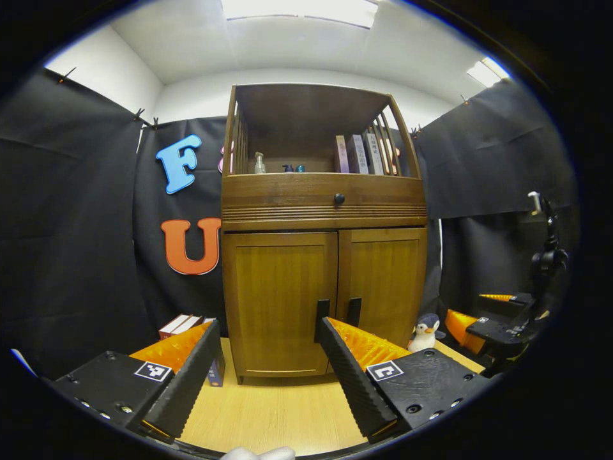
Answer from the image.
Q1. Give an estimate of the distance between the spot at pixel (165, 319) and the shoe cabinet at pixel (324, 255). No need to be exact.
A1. About 92 centimetres

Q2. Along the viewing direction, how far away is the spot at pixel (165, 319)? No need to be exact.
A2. About 76 centimetres

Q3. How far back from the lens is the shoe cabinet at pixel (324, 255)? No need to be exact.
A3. About 46 centimetres

